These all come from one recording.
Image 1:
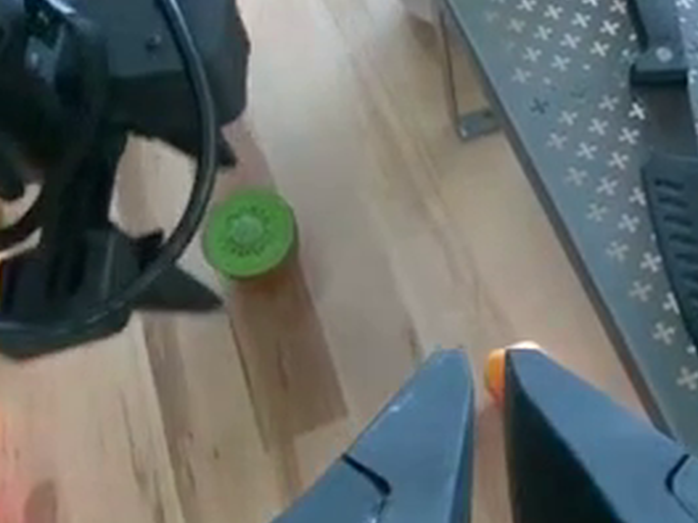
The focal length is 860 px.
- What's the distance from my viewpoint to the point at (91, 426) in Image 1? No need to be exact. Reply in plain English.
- 433mm, roughly.
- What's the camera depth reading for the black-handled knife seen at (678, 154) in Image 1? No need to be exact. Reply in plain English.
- The depth is 284mm.
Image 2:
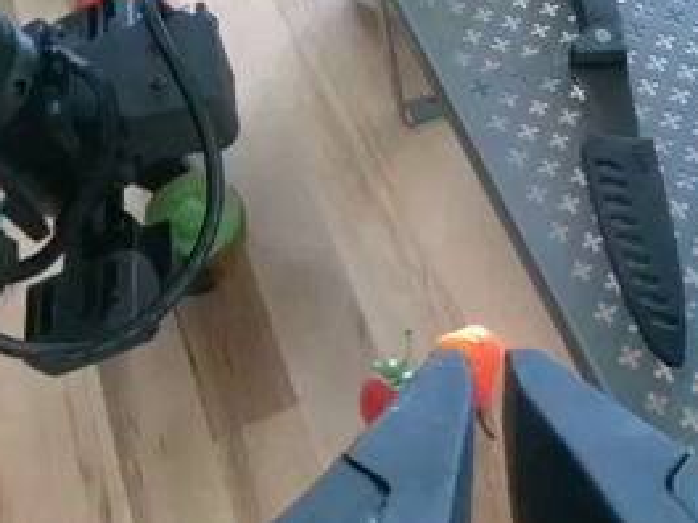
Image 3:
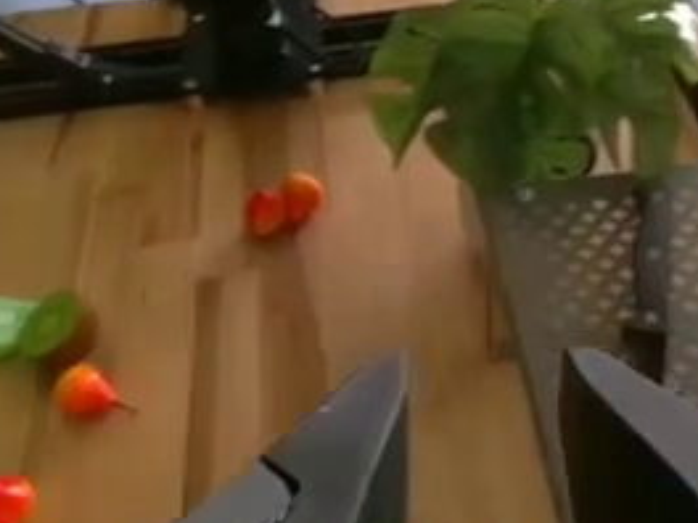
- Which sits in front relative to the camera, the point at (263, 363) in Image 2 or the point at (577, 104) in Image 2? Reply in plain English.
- The point at (577, 104) in Image 2 is nearer the lens.
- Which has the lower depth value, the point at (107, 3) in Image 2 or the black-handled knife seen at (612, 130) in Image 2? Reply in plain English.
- The black-handled knife seen at (612, 130) in Image 2.
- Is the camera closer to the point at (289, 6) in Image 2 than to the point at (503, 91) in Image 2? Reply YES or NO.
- NO
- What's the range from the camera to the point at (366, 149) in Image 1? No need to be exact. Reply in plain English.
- Roughly 478mm.
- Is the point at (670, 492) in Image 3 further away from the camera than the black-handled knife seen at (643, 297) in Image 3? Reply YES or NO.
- NO
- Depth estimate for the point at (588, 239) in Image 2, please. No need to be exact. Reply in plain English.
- The depth is 276mm.
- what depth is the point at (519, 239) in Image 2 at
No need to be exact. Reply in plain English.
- Depth: 284mm.
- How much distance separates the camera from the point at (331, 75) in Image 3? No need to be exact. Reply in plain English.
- Maybe 770mm.
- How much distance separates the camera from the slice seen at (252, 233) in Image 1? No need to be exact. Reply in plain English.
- The depth is 428mm.
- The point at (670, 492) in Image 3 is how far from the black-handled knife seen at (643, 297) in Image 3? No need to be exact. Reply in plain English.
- Around 330mm.
